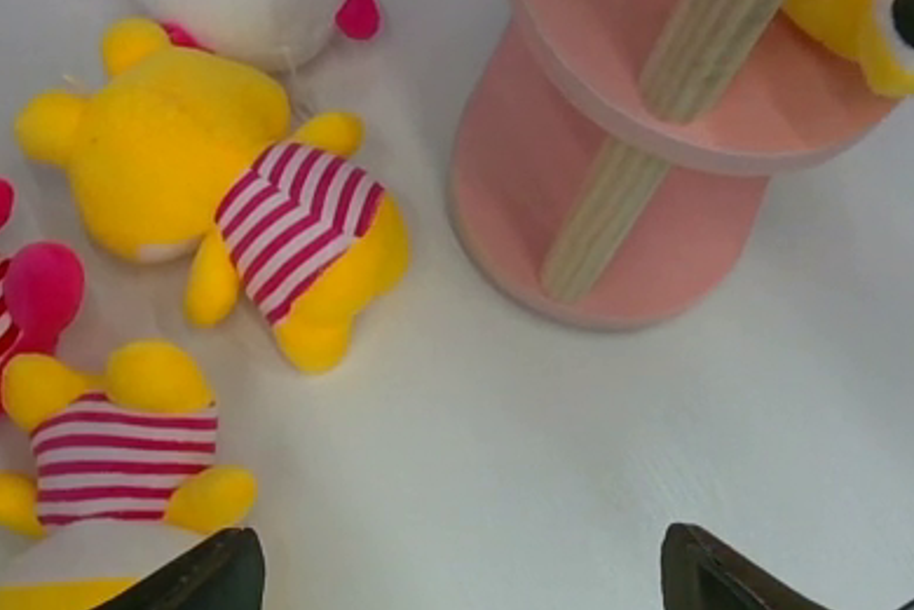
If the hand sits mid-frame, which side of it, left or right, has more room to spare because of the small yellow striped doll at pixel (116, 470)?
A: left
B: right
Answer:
B
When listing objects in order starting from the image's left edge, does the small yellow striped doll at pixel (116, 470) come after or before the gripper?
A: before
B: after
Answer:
A
